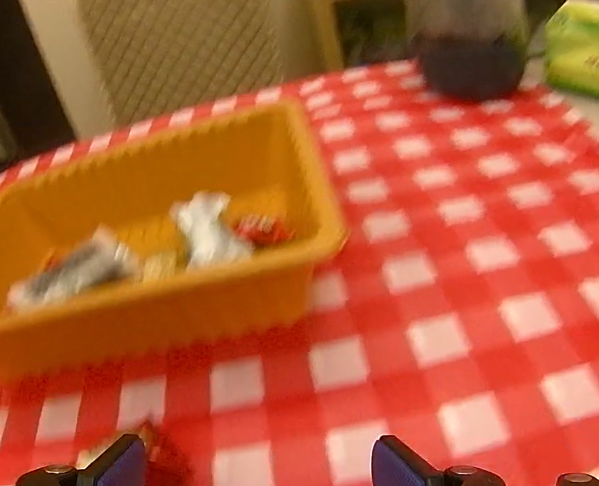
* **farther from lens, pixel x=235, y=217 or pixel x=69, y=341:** Pixel x=235, y=217
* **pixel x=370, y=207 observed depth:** 0.377 m
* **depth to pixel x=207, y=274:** 0.240 m
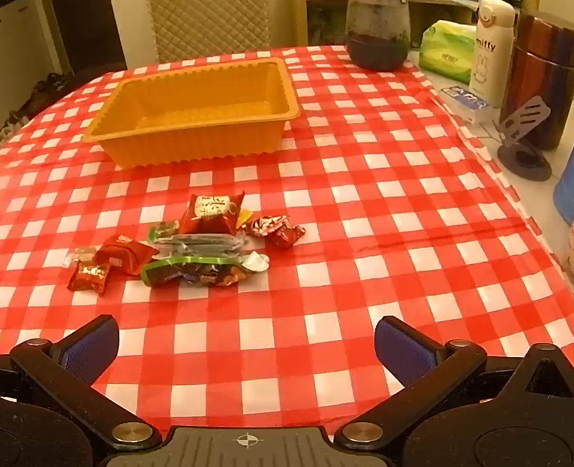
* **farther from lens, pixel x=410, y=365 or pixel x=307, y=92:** Pixel x=307, y=92
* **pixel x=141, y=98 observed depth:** 0.583 m
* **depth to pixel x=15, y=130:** 2.081 m
